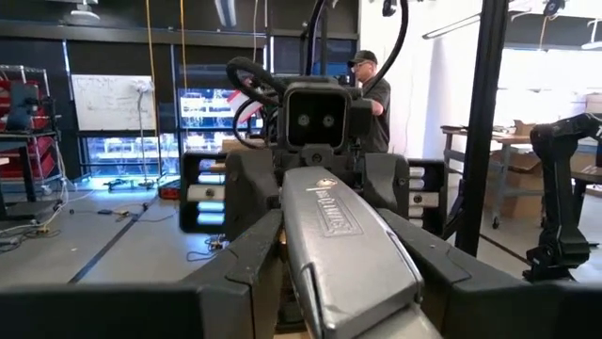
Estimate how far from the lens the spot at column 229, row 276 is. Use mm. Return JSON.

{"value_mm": 60}

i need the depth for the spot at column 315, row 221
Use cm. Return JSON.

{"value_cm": 8.8}

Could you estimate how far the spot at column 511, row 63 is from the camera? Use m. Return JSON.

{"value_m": 4.060}

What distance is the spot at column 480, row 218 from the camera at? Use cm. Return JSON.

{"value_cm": 60.4}

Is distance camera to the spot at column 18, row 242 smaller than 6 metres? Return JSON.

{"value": true}

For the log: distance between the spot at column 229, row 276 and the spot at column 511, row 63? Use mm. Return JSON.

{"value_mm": 5111}

